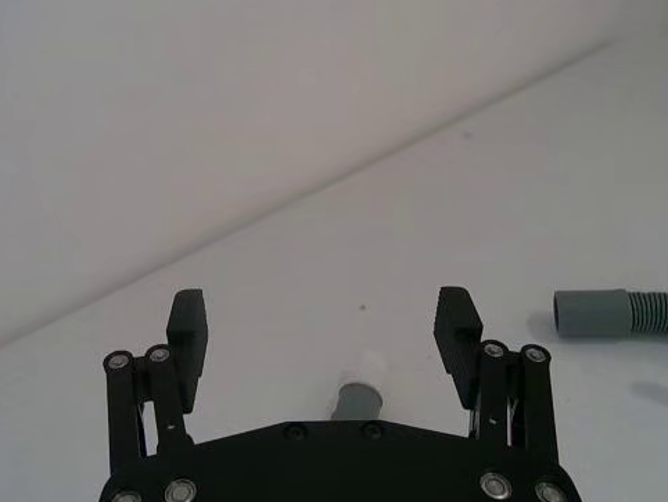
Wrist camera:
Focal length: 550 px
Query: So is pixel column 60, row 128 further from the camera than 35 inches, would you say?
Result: no
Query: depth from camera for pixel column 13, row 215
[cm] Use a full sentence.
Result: Looking through the camera, pixel column 13, row 215 is about 37.5 centimeters away.
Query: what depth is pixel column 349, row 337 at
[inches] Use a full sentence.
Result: The estimated depth of pixel column 349, row 337 from the camera is 15.6 inches.
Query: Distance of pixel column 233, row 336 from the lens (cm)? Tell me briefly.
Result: Pixel column 233, row 336 is at a depth of 40.9 centimeters.
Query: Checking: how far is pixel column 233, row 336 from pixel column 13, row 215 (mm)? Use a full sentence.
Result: In the real scene, pixel column 233, row 336 and pixel column 13, row 215 are separated by 181 millimeters, point to point.
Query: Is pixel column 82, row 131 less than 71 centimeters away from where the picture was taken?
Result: yes
